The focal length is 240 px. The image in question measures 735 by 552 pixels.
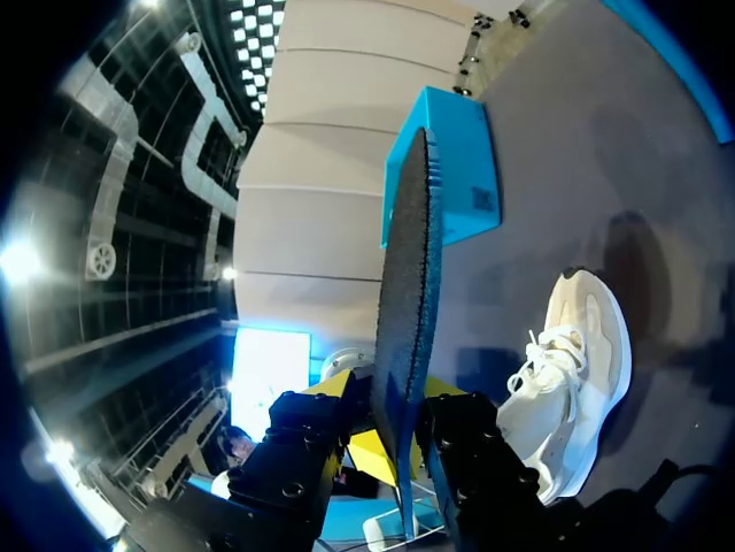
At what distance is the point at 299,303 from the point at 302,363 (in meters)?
0.497

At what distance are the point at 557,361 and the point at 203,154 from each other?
6.423 m

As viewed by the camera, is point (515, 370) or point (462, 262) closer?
point (515, 370)

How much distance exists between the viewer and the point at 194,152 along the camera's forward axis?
3.487 m

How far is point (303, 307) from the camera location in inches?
75.23

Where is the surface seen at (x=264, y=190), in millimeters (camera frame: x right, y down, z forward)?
(-932, -724, 1629)

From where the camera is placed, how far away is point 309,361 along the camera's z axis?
70.85 inches

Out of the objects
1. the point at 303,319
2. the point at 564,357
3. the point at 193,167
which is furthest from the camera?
the point at 193,167

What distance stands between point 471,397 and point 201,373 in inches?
277.41

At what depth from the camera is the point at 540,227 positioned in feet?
0.969

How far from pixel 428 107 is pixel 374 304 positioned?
5.738 feet

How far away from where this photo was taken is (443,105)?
377mm

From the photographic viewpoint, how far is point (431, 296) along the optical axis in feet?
0.221

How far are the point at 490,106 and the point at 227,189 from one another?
6684 millimetres

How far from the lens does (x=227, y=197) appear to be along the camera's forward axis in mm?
5199

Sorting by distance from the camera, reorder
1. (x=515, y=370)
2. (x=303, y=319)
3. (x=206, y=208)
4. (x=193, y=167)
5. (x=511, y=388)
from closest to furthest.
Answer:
(x=511, y=388), (x=515, y=370), (x=303, y=319), (x=193, y=167), (x=206, y=208)

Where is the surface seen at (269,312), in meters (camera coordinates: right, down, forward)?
(-0.963, 0.245, 1.861)

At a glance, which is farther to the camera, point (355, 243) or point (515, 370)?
point (355, 243)

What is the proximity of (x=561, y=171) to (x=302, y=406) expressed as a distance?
378 mm

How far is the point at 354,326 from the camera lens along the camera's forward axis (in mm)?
2032

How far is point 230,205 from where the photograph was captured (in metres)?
5.304

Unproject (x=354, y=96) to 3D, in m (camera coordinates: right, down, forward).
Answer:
(-0.270, -1.693, 1.703)

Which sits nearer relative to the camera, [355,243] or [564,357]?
[564,357]
